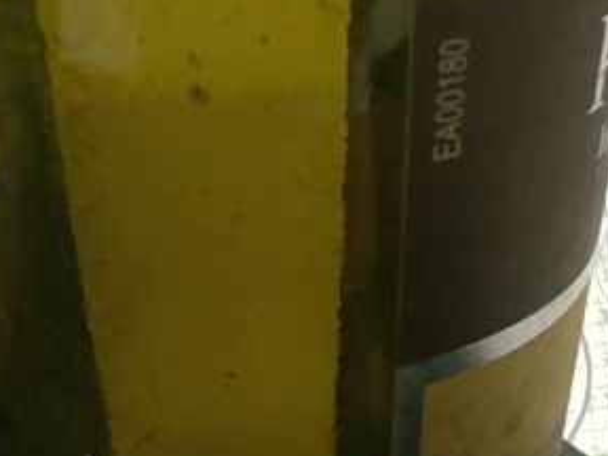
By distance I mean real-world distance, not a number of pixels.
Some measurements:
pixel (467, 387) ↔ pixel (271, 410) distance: 0.7 in
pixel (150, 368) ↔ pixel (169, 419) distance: 0.2 in
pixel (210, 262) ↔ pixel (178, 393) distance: 0.4 in
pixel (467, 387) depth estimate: 2.9 in
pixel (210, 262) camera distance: 2.5 in
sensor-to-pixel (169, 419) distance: 2.7 in
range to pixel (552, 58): 2.6 in
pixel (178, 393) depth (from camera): 2.6 in
